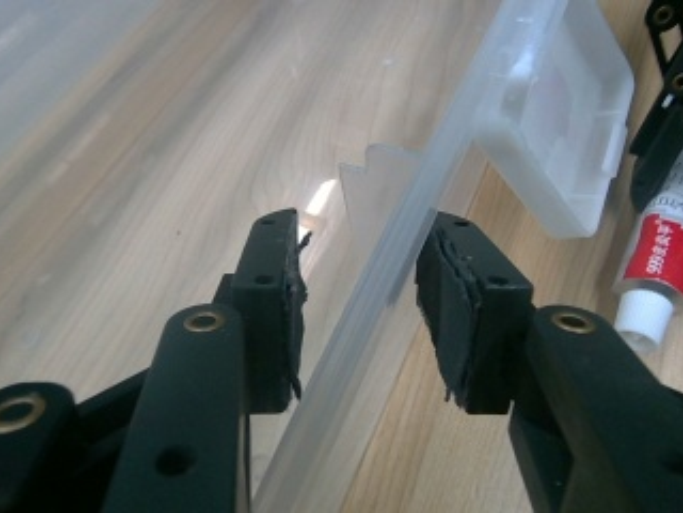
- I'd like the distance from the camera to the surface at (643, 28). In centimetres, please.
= 25.0
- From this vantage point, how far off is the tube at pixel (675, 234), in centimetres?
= 16.5
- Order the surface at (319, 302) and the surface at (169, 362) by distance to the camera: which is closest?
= surface at (169, 362)
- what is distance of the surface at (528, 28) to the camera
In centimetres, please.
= 10.9
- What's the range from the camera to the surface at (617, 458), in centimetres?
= 5.0
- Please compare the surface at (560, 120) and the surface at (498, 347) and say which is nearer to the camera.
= surface at (498, 347)
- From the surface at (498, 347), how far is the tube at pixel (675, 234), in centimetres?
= 12.7
